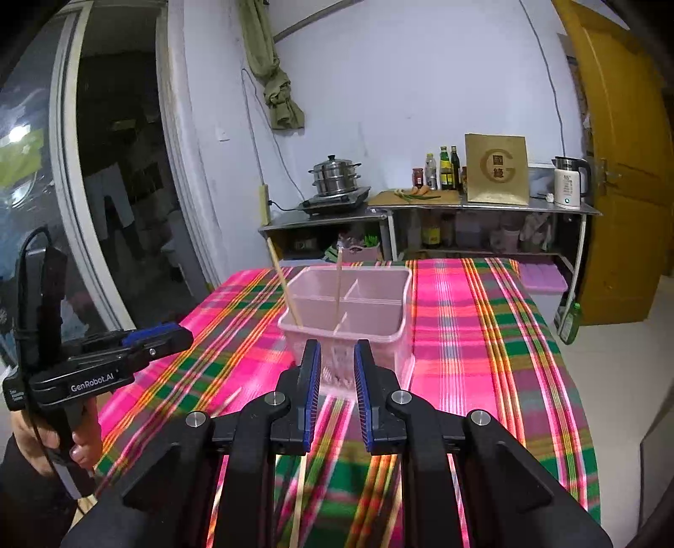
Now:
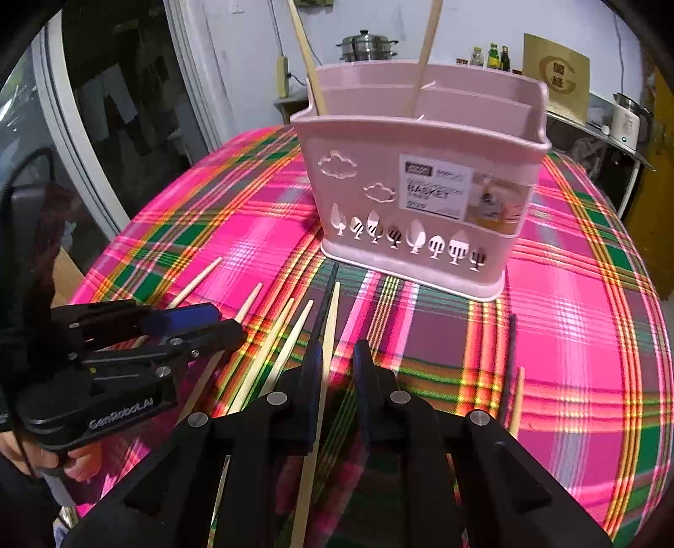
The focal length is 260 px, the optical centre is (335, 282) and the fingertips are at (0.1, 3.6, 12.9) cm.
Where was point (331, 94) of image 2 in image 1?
[300, 302]
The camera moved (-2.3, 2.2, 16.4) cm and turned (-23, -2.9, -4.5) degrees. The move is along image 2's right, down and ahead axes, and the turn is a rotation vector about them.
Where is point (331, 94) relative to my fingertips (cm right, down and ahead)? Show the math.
Same point in image 1: (300, 302)
Lens distortion: too large to triangulate
Depth ≈ 14.4 cm
Right of the camera ≈ -0.3 cm
Down from the camera ≈ -12.9 cm
Offset = (right, down, depth) - fingertips = (-0.3, -12.9, 14.4) - (0.1, 3.6, 12.9) = (-0.4, -16.5, 1.5) cm
Is that point where the fingertips would close? no
